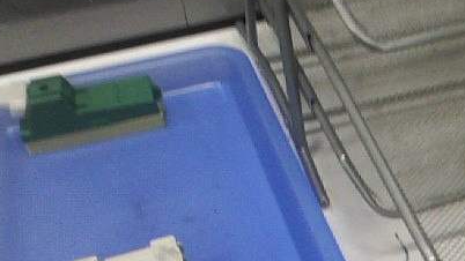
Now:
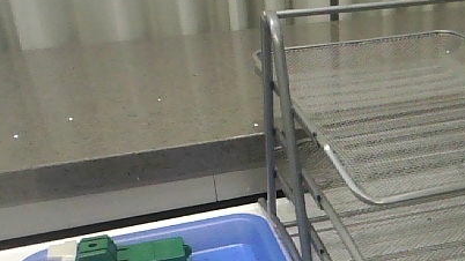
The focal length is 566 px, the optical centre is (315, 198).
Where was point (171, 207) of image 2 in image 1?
[132, 33]
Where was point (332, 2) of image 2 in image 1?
out of view
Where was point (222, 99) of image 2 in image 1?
out of view
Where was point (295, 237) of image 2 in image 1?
[279, 73]
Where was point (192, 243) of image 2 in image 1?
[162, 83]
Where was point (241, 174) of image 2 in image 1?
out of view
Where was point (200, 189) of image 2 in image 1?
[166, 13]
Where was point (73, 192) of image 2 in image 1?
[13, 18]
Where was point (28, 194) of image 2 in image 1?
out of view
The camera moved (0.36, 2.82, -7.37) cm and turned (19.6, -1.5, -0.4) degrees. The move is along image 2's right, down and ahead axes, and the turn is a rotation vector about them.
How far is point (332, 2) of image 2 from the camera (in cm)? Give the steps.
Same point in image 1: out of view, so can't triangulate
Estimated depth ~ 134.6 cm
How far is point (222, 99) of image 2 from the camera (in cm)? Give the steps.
Same point in image 1: out of view, so can't triangulate
Estimated depth ~ 82.6 cm
